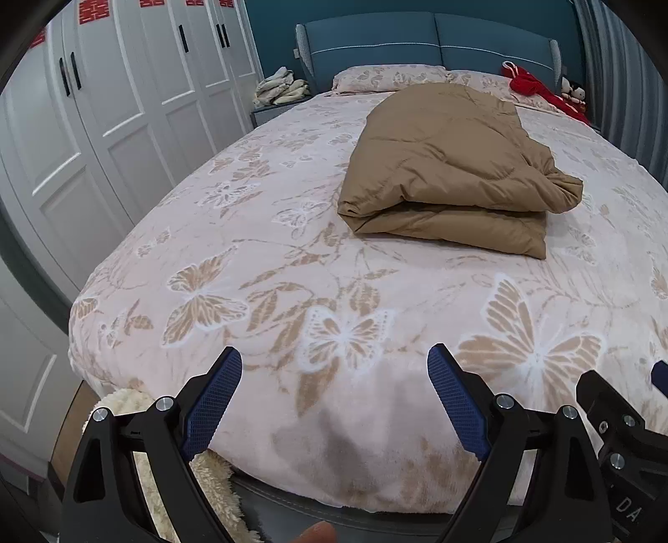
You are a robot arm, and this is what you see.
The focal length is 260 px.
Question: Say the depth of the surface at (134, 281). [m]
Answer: Looks like 0.276 m.

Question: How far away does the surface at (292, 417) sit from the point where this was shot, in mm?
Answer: Somewhere near 149 mm.

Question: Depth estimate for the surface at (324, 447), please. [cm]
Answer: Somewhere near 13.4 cm.

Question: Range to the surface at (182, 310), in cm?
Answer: It's about 22.4 cm away.

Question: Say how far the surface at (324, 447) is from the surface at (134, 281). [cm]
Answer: Roughly 32.0 cm in a straight line.

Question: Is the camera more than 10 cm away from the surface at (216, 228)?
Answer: yes

